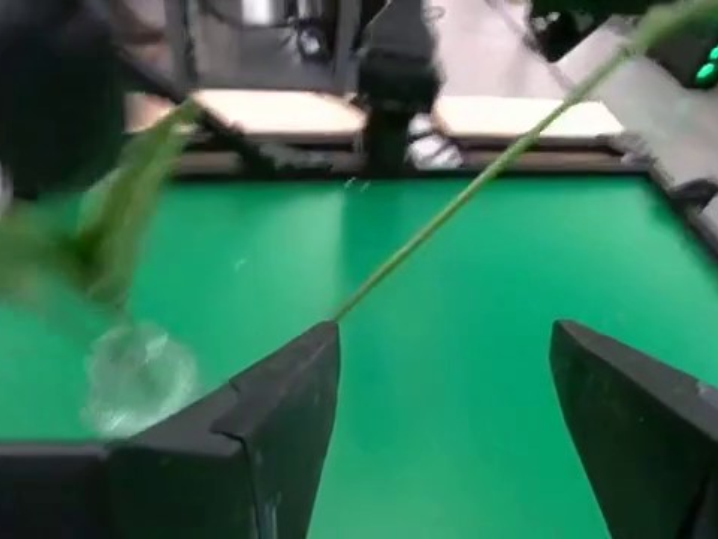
Between the spot at pixel <234, 53> and the spot at pixel <162, 219>, which is at greater depth? The spot at pixel <234, 53>.
Estimate, in the real 3D scene, the distance from the spot at pixel <235, 178> to the spot at pixel <310, 114>. [centimetres] Approximately 14.8 cm.
Report the depth value at the spot at pixel <459, 81>. [centimetres] Approximately 241.5 cm.
How far from the spot at pixel <234, 53> is the spot at pixel <329, 291> in centimetres? Approximately 183.7 cm.
What's farther from the viewpoint: the spot at pixel <310, 114> or the spot at pixel <235, 178>? The spot at pixel <310, 114>.
What depth does the camera see the spot at pixel <329, 291> at in centimetres? Approximately 45.0 cm.
Say whether the spot at pixel <424, 33> is located less than 31 cm from the camera that shot this. Return a boolean. False
Give the 3D distance separating the spot at pixel <162, 219> and the spot at pixel <459, 81>. [centimetres] Approximately 224.2 cm.
